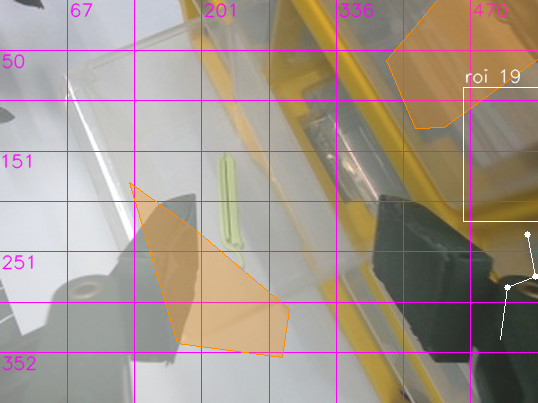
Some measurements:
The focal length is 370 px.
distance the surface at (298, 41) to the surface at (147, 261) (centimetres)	17.4
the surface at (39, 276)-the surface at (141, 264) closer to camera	surface at (141, 264)
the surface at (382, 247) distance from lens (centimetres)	9.5
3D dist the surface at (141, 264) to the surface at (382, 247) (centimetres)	6.0
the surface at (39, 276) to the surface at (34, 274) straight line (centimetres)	0.5
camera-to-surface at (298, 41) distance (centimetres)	20.5
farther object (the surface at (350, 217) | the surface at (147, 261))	surface at (350, 217)
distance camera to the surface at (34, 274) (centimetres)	31.1
